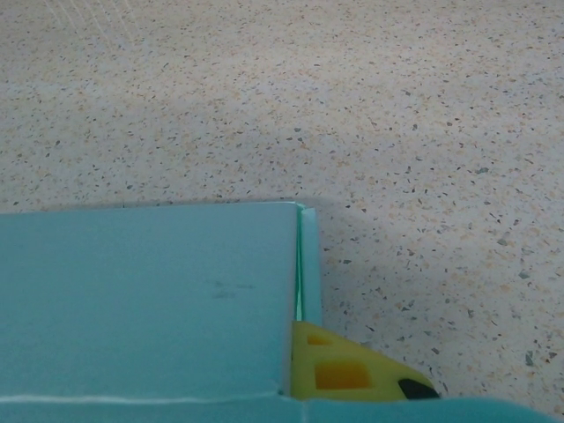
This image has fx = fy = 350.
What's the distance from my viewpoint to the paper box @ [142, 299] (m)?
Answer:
The camera is 0.086 m from the paper box @ [142, 299].
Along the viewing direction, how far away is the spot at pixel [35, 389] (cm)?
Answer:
6.2 cm, roughly.
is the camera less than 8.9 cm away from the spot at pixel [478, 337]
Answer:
no
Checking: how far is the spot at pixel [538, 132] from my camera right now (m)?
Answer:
It's 0.196 m away.
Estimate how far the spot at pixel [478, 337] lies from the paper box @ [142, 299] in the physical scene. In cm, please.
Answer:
13.1 cm
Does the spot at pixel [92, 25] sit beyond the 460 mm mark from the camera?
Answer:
no
